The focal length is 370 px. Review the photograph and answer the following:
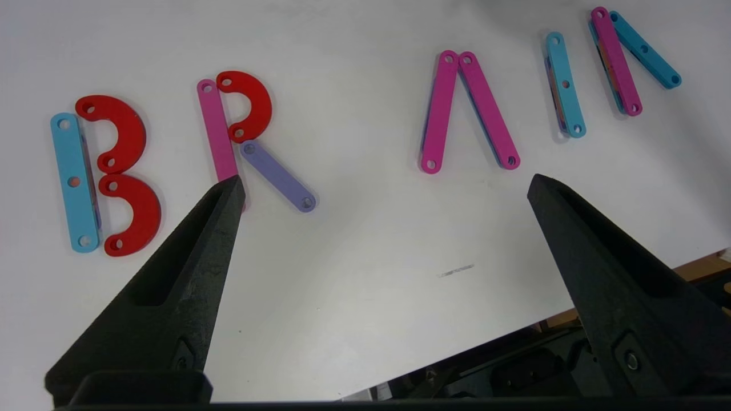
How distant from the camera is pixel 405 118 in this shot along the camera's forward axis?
37.2cm

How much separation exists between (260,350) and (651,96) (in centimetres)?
50.5

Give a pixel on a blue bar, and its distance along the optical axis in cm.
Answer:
[74, 182], 30.9 cm

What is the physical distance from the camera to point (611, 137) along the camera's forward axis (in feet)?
1.33

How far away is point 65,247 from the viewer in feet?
1.01

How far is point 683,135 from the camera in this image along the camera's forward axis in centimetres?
42.2

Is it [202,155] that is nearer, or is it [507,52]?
[202,155]

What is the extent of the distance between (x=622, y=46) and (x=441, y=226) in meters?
0.32

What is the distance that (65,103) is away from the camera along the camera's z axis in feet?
1.06

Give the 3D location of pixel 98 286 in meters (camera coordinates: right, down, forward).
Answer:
(-0.222, 0.071, 0.308)

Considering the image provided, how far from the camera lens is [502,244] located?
0.37m

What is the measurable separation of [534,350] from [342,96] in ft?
1.26

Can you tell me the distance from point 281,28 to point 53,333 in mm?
336

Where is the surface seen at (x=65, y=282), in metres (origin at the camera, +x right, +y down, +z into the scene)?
(-0.247, 0.066, 0.304)

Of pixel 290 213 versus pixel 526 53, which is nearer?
pixel 290 213

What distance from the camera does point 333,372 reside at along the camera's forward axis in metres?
0.33

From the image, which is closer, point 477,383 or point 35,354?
point 35,354

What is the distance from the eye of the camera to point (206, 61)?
34.9 cm
